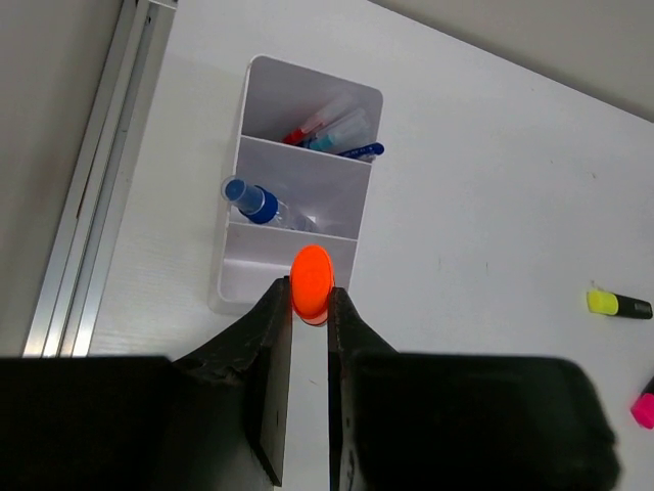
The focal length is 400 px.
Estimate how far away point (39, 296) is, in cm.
30.1
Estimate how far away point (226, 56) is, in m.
0.395
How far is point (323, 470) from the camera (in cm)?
32.3
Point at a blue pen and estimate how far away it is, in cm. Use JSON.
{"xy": [375, 148], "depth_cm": 27.4}
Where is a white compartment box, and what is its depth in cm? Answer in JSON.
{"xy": [325, 184], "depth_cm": 31.2}
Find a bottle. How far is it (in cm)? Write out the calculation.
Pixel: (258, 204)
Opposite edges: (259, 223), (276, 197)
Size in pixels = √((276 - 259)² + (223 - 197)²) = 31 px
Actual size ≈ 2.1 cm
Distance = focal length × actual size / size in pixels = 400 × 2.1 / 31 = 27.1 cm
